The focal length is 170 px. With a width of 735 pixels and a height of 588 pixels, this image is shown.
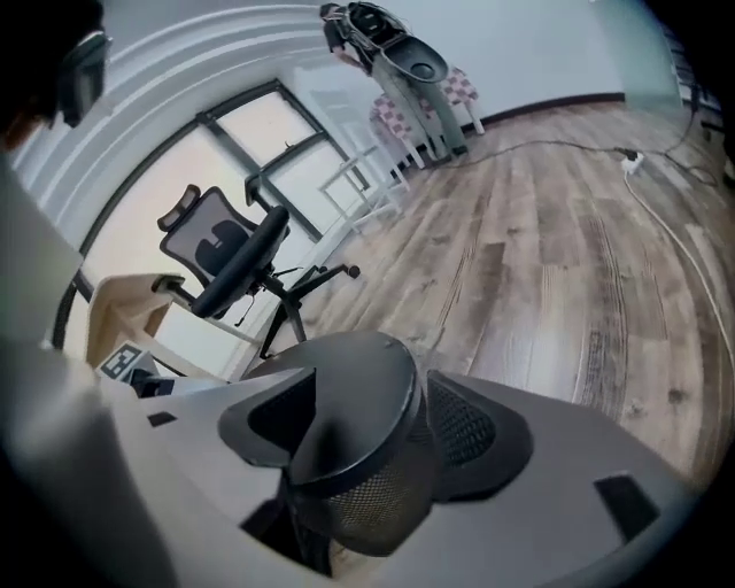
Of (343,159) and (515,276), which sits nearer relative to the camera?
(515,276)

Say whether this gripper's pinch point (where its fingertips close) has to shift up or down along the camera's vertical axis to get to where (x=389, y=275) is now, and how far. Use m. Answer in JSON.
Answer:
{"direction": "up", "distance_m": 0.107}

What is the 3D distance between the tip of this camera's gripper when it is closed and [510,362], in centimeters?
32.0

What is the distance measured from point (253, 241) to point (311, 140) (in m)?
1.632

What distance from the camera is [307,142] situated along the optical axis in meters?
1.384

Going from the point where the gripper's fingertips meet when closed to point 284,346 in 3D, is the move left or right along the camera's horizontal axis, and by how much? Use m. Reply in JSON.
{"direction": "left", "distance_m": 0.451}

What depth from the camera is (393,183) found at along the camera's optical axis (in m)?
1.690

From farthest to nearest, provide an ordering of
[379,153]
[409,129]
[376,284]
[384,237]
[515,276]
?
[379,153], [409,129], [384,237], [376,284], [515,276]

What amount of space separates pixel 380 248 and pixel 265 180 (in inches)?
48.32

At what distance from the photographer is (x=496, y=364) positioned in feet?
0.890

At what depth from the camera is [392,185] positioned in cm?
166.8

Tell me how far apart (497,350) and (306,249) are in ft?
5.317

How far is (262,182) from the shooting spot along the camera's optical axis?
47.41 inches

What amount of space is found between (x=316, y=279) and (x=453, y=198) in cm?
77.3

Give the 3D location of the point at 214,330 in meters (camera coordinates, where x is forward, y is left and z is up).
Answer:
(1.142, 1.275, -0.343)

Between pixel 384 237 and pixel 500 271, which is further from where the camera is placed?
pixel 384 237

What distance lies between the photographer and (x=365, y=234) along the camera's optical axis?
44.59 inches

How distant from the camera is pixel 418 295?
51.4 cm

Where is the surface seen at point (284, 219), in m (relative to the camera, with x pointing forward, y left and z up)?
(0.570, 0.304, 0.249)

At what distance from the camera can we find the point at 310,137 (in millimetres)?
1386

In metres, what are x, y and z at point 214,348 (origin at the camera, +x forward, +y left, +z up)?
(1.136, 1.295, -0.503)

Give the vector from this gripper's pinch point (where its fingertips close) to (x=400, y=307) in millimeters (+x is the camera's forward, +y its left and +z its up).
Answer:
(426, -106, -4)

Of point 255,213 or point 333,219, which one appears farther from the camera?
point 333,219

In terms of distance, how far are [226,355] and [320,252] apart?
1.206 metres

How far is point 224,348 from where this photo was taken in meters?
1.185

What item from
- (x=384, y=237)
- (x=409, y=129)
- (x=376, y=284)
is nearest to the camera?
(x=376, y=284)

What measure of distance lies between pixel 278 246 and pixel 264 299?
0.977 m
